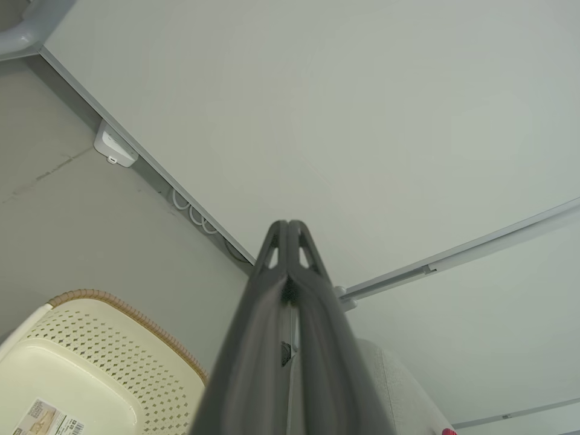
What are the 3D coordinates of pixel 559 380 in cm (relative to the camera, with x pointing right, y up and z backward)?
(115.9, -70.6, -121.5)

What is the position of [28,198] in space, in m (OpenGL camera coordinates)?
(-0.461, 0.033, -0.512)

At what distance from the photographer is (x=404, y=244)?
2.706 ft

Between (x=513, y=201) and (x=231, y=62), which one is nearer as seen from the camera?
(x=231, y=62)

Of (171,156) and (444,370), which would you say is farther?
(444,370)

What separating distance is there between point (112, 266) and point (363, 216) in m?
0.583

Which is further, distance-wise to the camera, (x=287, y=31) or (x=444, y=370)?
(x=444, y=370)

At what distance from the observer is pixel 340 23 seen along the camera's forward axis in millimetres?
524

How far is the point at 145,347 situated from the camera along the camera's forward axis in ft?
1.481

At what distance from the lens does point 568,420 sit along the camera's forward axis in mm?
1263

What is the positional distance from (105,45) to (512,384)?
1834mm

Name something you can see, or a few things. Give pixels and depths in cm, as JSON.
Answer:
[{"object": "basket", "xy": [90, 362], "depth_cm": 46.4}]

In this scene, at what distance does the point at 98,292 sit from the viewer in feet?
1.286

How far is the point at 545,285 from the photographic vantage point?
883mm

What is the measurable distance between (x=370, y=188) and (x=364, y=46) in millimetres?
314

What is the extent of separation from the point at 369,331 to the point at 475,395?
72.5cm

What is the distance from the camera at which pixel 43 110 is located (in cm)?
60.6

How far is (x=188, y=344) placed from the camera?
65.9cm
